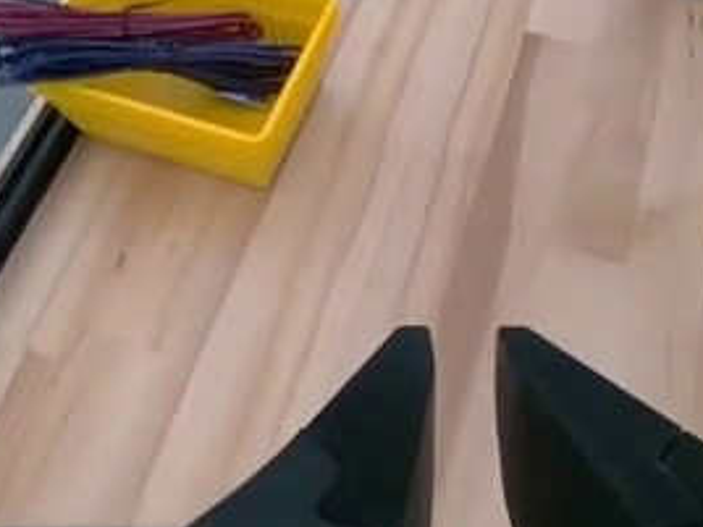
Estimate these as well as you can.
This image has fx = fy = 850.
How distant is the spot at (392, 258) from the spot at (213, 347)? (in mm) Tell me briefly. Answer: Roughly 111 mm.
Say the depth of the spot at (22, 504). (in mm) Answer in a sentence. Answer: That's 436 mm.
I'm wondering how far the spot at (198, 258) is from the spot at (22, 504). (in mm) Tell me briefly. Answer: Roughly 156 mm.
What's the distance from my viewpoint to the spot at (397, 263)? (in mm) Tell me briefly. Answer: Roughly 484 mm.
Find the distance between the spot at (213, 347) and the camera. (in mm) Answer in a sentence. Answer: That's 468 mm.
